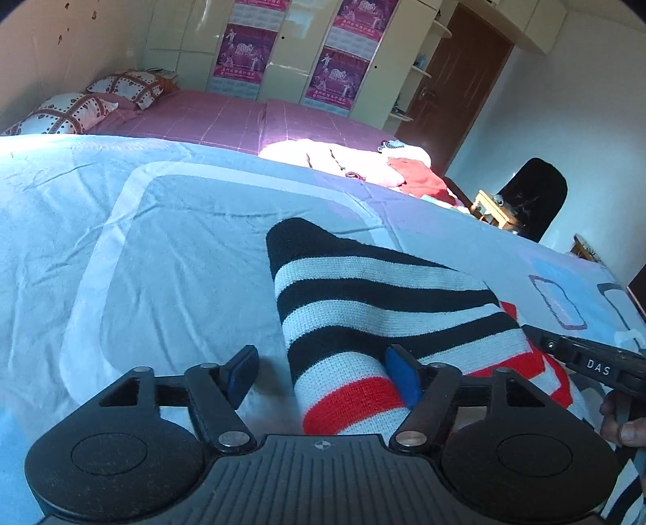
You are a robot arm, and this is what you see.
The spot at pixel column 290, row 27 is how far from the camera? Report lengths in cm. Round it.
Estimated at 167 centimetres.
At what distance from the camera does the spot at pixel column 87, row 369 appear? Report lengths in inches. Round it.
Looks like 4 inches.
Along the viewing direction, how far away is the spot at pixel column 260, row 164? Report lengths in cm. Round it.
It's roughly 32 centimetres from the lens.
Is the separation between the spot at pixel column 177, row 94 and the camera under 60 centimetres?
No
